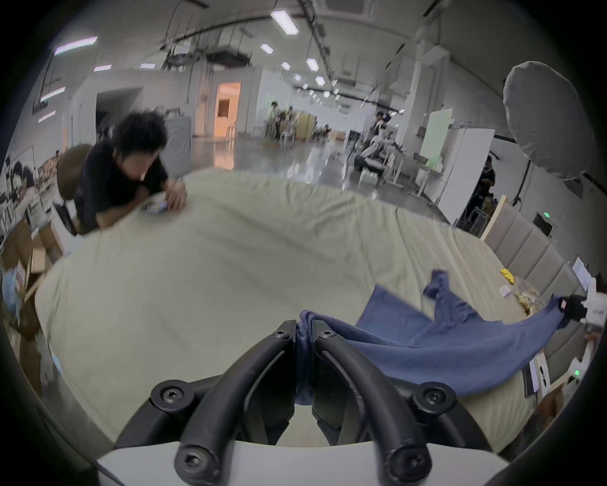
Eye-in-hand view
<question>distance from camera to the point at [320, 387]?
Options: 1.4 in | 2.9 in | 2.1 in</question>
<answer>2.9 in</answer>
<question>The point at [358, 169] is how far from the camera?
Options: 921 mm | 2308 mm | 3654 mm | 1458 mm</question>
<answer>3654 mm</answer>
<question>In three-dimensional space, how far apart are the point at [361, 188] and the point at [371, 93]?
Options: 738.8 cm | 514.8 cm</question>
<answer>514.8 cm</answer>
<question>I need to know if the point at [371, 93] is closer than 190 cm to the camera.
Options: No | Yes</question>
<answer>No</answer>
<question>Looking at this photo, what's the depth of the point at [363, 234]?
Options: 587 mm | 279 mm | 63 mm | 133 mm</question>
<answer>587 mm</answer>
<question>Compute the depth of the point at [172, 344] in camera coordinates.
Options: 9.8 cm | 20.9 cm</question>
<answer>20.9 cm</answer>
